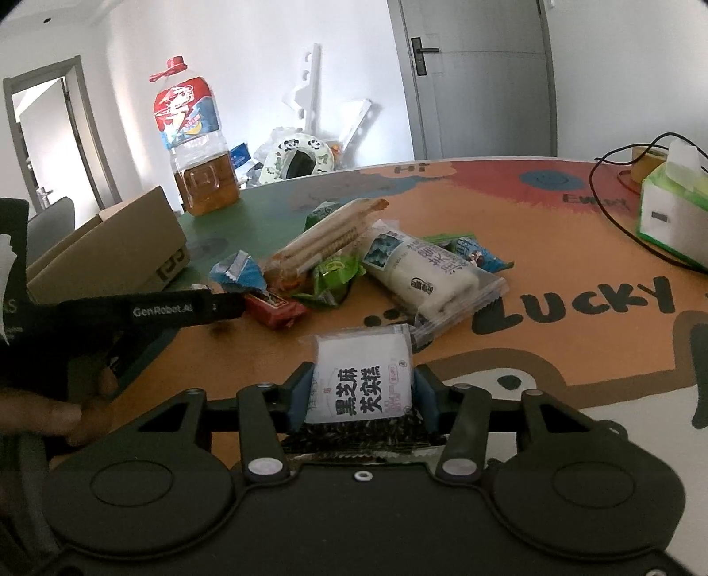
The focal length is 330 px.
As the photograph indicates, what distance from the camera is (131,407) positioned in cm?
18.4

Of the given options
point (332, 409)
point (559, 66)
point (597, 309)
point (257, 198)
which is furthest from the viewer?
point (559, 66)

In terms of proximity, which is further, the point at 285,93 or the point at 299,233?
the point at 285,93

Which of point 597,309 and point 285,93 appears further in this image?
point 285,93

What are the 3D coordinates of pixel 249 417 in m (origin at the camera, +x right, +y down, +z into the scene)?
(-0.029, 0.031, 0.076)

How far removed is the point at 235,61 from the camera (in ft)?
5.192

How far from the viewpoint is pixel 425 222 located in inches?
12.81

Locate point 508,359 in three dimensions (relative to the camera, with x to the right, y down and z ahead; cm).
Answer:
(8.0, 3.7, 17.0)

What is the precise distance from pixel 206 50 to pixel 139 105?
77.7 centimetres

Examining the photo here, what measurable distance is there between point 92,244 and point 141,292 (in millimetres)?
75

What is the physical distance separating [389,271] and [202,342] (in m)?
0.151

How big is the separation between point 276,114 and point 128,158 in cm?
148.0

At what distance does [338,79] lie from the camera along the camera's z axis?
1608 mm

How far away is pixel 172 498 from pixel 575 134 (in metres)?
1.846

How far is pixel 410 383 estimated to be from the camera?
0.405 feet

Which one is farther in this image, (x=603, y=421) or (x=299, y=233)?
(x=299, y=233)

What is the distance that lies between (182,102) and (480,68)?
1650 mm

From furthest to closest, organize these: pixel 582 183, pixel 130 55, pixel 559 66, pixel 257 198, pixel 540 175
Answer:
pixel 130 55, pixel 559 66, pixel 257 198, pixel 540 175, pixel 582 183

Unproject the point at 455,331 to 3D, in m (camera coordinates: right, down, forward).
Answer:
(0.055, 0.023, 0.196)

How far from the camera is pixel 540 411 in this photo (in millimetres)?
74

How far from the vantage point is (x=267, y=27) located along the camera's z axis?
4.705 ft

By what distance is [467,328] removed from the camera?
0.642 feet

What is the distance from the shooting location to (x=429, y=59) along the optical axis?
145.3 centimetres
